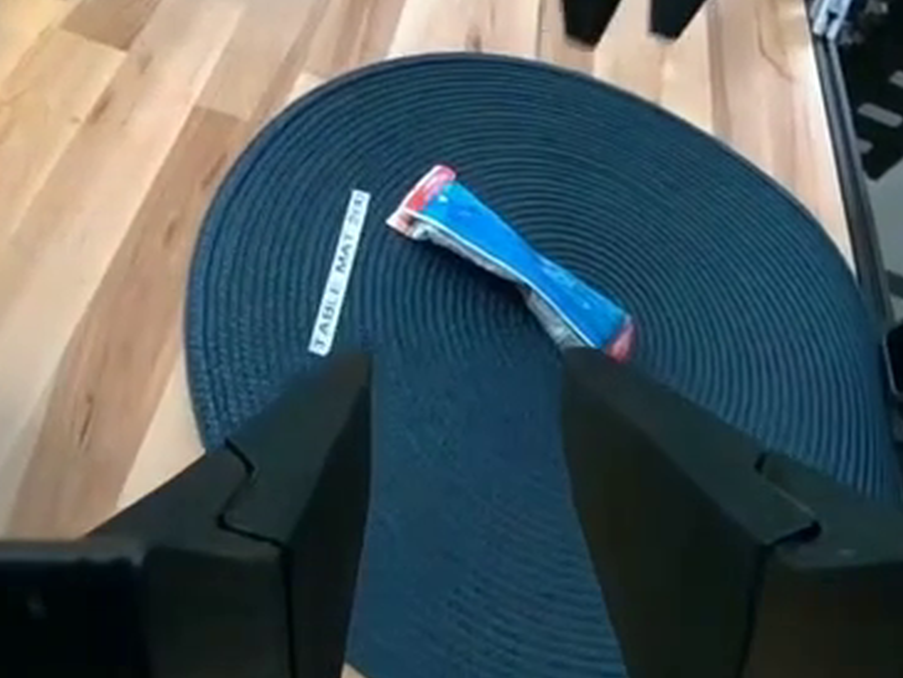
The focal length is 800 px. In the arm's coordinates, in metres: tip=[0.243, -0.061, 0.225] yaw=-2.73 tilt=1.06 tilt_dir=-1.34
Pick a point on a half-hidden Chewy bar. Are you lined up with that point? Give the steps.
Half-hidden Chewy bar: pixel (439, 216)
Spot straight below the gripper: below the picture
Error right in the picture ≈ 0.066 m
Error up in the picture ≈ 0.208 m
Picture right, in the arm's axes = (cos(yaw), sin(yaw)) = (cos(-2.73), sin(-2.73)) = (-0.916, -0.400)
Picture up, in the arm's axes = (-sin(yaw), cos(yaw)) = (0.400, -0.916)
Move = error right * picture right + error up * picture up = 0.066 * (-0.916, -0.400) + 0.208 * (0.400, -0.916) = (0.023, -0.217) m
New position = tip + move = (0.243, -0.061) + (0.023, -0.217) = (0.266, -0.278) m
Distance to move = sqrt(0.023^2 + (-0.217)^2) = 0.218 m
Lined up (within 0.02 m)? 0.218 >= 0.02, so no
